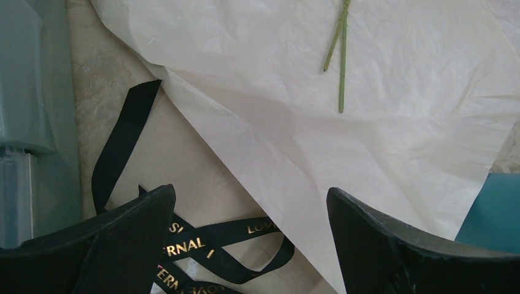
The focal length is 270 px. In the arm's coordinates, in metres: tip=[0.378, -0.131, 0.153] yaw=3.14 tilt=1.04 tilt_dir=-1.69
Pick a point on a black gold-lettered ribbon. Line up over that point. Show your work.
Black gold-lettered ribbon: at (197, 243)
Spot straight below the gripper: (230, 194)
Error right in the image ~ -0.032 m
Error up in the image ~ -0.048 m
Image right, in the arm's axes = (cos(yaw), sin(yaw)) = (cos(3.14), sin(3.14)) = (-1.000, 0.002)
Image up, in the arm's axes = (-sin(yaw), cos(yaw)) = (-0.002, -1.000)
Move = error right * image right + error up * image up = -0.032 * (-1.000, 0.002) + (-0.048) * (-0.002, -1.000) = (0.032, 0.048) m
New position = tip + move = (0.378, -0.131) + (0.032, 0.048) = (0.410, -0.083) m
Length of the move = sqrt(0.032**2 + 0.048**2) = 0.058 m
Lined up before moving (within 0.02 m)? 0.058 >= 0.02, so no
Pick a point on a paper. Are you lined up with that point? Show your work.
Paper: at (405, 151)
Spot straight below the gripper: (230, 194)
Error right in the image ~ 0.219 m
Error up in the image ~ 0.055 m
Image right, in the arm's axes = (cos(yaw), sin(yaw)) = (cos(3.14), sin(3.14)) = (-1.000, 0.002)
Image up, in the arm's axes = (-sin(yaw), cos(yaw)) = (-0.002, -1.000)
Move = error right * image right + error up * image up = 0.219 * (-1.000, 0.002) + 0.055 * (-0.002, -1.000) = (-0.219, -0.055) m
New position = tip + move = (0.378, -0.131) + (-0.219, -0.055) = (0.159, -0.186) m
Length of the move = sqrt((-0.219)**2 + (-0.055)**2) = 0.226 m
Lined up (within 0.02 m)? 0.226 >= 0.02, so no
